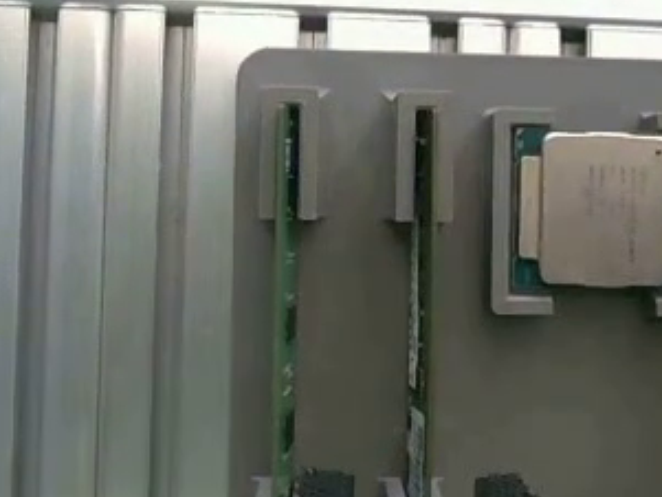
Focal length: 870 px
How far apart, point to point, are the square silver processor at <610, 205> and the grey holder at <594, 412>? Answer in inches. Roughly 2.4 inches.
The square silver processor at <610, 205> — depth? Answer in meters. Roughly 0.239 meters.
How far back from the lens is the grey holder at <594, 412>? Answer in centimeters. Roughly 25.5 centimeters.
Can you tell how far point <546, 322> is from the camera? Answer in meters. Roughly 0.253 meters.
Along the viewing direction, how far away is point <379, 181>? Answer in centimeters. Roughly 25.1 centimeters.
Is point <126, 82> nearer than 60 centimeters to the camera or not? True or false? True.
